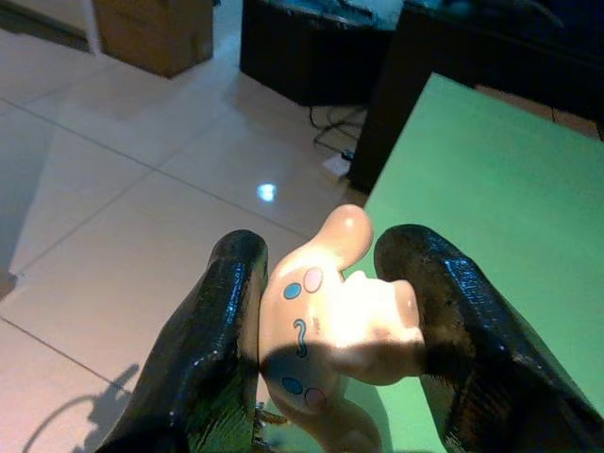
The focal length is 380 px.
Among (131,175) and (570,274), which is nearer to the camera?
(570,274)

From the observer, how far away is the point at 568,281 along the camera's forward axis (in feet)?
0.910

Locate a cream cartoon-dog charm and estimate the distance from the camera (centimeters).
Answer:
(332,310), 7.5 centimeters

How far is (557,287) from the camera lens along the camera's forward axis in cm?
27.1

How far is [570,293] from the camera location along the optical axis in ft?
0.886

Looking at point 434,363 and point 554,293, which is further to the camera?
point 554,293

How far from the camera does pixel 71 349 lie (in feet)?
2.366

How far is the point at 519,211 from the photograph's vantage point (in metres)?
0.325

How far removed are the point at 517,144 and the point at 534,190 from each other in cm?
8.0

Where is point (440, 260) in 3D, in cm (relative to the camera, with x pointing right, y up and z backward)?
(2.6, -0.8, -7.3)

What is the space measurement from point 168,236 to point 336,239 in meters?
0.895

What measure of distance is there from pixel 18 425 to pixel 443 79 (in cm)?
84.5

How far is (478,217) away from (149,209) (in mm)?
845

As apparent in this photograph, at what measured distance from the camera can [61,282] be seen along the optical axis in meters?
0.807

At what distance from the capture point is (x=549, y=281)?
27.3 centimetres

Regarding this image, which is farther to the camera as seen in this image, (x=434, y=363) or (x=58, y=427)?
(x=58, y=427)

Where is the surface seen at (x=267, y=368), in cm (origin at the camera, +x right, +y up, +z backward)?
(-0.7, -3.0, -7.7)

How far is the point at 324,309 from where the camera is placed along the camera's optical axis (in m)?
0.075
